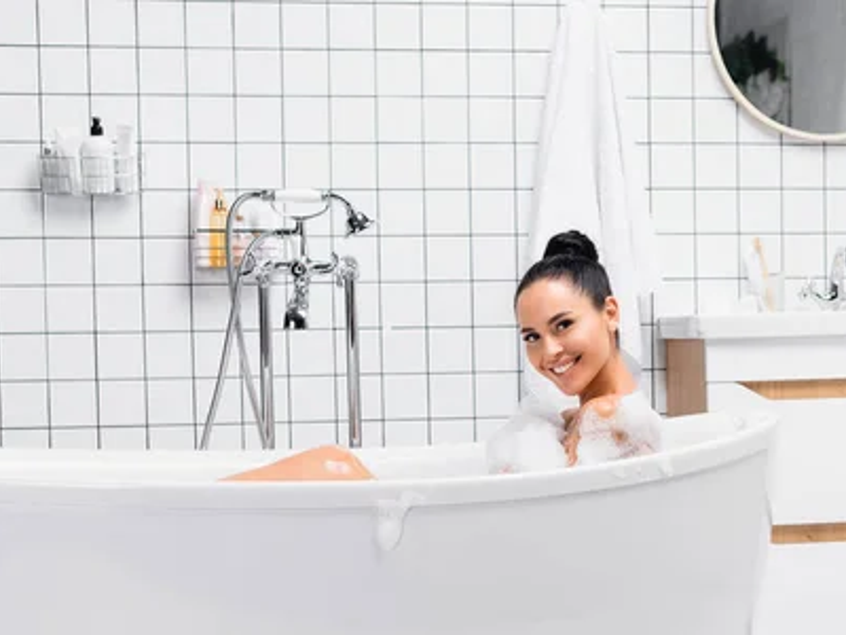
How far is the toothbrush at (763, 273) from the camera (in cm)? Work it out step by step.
Edge pixels: (758, 237), (770, 311)
True span across the line of sight: about 16.7 cm
Span in pixels = sqrt((770 - 758)^2 + (311 - 237)^2) = 75 px
Focal length: about 1680 px
Depth = focal length * true span / span in pixels = 1680 * 16.7 / 75 = 374.1 cm
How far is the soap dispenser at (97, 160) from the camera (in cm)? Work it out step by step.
Edge pixels: (95, 115), (98, 195)
True span across the line of sight: about 16.5 cm
Span in pixels = sqrt((98 - 95)^2 + (195 - 115)^2) = 80 px
Depth = focal length * true span / span in pixels = 1680 * 16.5 / 80 = 346.5 cm
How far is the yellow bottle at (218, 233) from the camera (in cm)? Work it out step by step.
Edge pixels: (219, 189), (216, 267)
True span across the line of sight: about 16.6 cm
Span in pixels = sqrt((219 - 216)^2 + (267 - 189)^2) = 78 px
Depth = focal length * true span / span in pixels = 1680 * 16.6 / 78 = 357.5 cm
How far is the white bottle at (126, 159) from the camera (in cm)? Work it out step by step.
Edge pixels: (124, 124), (127, 195)
True span across the line of sight: about 14.8 cm
Span in pixels = sqrt((127 - 124)^2 + (195 - 124)^2) = 71 px
Depth = focal length * true span / span in pixels = 1680 * 14.8 / 71 = 350.2 cm
